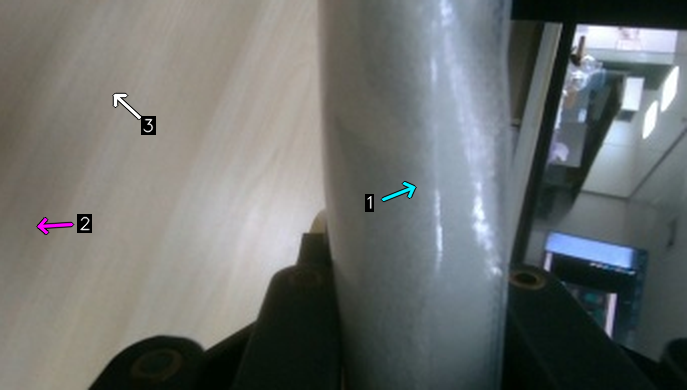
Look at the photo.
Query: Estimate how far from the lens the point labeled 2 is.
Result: It's roughly 16.4 cm from the lens.
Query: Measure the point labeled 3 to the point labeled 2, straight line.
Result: Close to 5.9 cm.
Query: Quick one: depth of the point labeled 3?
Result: Looks like 18.1 cm.
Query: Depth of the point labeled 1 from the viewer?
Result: 6.2 cm, roughly.
